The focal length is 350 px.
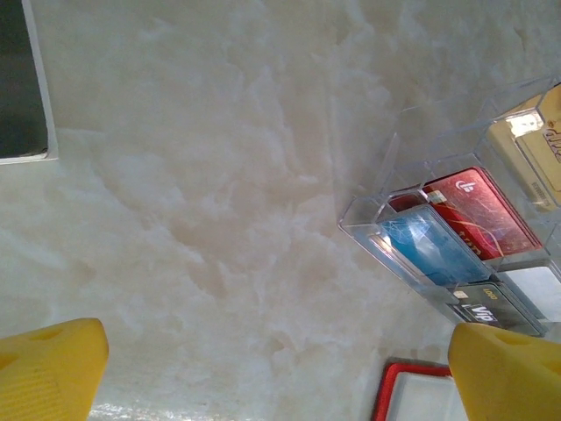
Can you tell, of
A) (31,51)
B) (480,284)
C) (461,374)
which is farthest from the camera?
(480,284)

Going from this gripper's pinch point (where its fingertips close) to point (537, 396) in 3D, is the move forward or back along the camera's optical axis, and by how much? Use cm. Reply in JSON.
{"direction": "back", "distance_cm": 3.0}

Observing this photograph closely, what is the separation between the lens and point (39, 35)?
0.496 feet

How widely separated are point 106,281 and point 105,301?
0.034 ft

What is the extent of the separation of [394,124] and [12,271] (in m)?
0.246

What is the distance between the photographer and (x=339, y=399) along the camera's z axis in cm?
24.7

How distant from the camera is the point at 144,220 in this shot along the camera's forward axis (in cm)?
17.8

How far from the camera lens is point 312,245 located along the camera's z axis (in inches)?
8.95

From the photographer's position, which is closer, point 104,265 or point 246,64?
point 104,265

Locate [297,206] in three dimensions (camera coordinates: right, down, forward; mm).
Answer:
(15, -4, 220)

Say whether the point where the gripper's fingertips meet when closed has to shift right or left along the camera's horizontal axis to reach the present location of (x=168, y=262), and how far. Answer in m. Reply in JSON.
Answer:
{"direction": "left", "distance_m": 0.058}

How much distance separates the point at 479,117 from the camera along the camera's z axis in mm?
198

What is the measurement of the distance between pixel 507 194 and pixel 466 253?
44 millimetres

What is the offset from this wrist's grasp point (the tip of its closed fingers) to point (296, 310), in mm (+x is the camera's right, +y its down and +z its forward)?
(14, 29, 131)

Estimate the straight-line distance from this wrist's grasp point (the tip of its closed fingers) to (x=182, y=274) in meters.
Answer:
0.108

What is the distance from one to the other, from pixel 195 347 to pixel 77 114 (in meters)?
0.136

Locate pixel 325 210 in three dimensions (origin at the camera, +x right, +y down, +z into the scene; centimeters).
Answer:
(3.4, -0.2, 23.1)

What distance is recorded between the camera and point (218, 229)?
19.7cm

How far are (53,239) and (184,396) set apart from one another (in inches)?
4.36

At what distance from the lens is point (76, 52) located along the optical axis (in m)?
0.159

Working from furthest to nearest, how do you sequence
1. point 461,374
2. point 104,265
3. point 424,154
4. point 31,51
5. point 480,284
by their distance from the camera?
point 424,154, point 480,284, point 104,265, point 31,51, point 461,374

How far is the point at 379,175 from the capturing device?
0.822 ft

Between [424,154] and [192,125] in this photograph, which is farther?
[424,154]

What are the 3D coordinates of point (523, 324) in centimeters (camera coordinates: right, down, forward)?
(19.5, 8.7, 26.7)

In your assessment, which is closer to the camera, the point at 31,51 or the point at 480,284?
the point at 31,51

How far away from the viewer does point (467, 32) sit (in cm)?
28.6

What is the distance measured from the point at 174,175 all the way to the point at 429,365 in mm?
262
